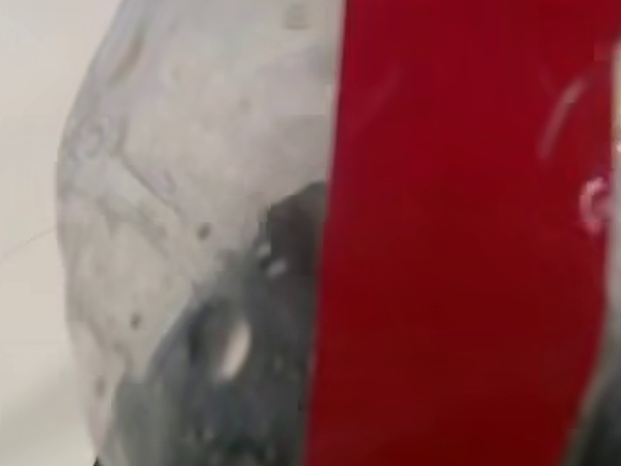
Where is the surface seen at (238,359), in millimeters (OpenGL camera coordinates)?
(-9, -17, -88)

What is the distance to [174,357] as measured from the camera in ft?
0.302

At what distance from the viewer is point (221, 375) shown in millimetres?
80

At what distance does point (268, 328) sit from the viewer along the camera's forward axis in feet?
0.313

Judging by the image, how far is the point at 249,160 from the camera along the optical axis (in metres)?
0.177

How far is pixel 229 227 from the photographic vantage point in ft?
0.559

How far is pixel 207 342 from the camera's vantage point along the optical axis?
0.093 m

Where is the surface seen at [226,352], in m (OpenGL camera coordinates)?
(-0.011, -0.016, -0.090)

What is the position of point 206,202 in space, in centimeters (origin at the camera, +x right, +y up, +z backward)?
(-2.8, 0.8, -18.2)

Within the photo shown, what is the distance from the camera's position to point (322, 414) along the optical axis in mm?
76

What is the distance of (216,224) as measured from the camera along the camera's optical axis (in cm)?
17.4

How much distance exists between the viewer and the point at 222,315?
0.324 ft
